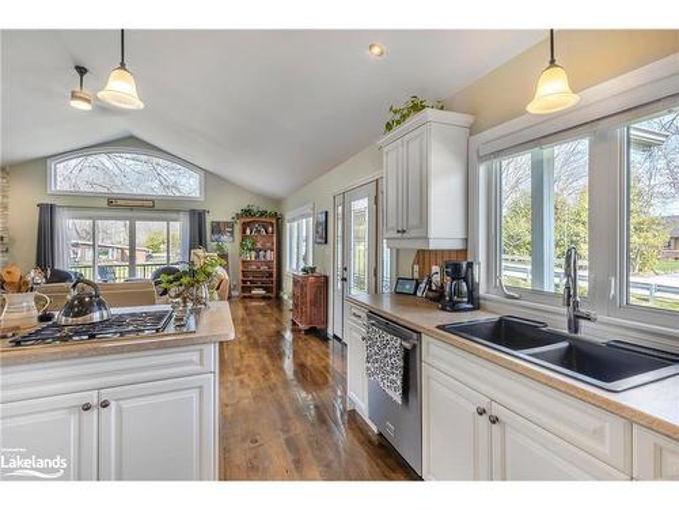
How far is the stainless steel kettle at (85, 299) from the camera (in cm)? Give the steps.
Edges: (56, 316), (109, 316)
Actual size ≈ 25.8 cm
Size in the image = 109 − 56 = 53 px
Focal length ≈ 330 px
Depth = focal length × actual size ÷ size in the image = 330 × 25.8 ÷ 53 = 160.6 cm
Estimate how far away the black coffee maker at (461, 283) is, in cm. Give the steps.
Edges: (459, 261), (459, 311)
Actual size ≈ 31.4 cm
Size in the image = 311 − 261 = 50 px
Depth = focal length × actual size ÷ size in the image = 330 × 31.4 ÷ 50 = 207.2 cm
